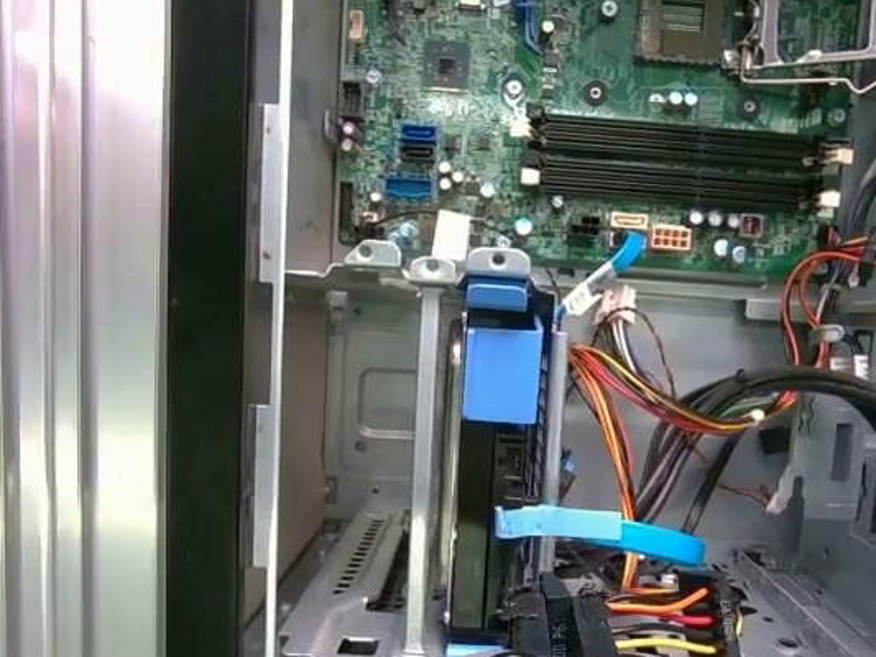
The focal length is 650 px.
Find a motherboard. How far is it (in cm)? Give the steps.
Pixel: (571, 115)
Opposite edges: (337, 111), (847, 135)
Span in the image = √((847 - 337)² + (135 - 111)²) = 511 px
Physical span ≈ 24.5 cm
Distance = focal length · physical span / span in the image = 650 · 24.5 / 511 = 31.2 cm
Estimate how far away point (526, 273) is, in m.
0.176
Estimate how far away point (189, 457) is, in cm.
16.4
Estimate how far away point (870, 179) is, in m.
0.311
